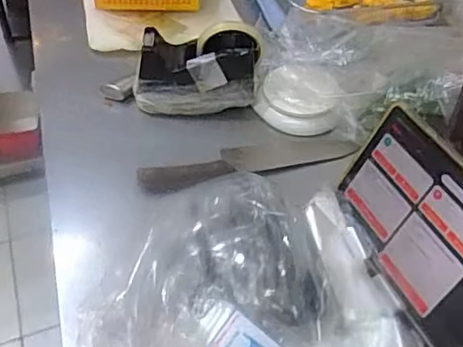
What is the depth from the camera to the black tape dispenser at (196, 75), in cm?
76.3
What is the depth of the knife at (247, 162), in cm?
72.5
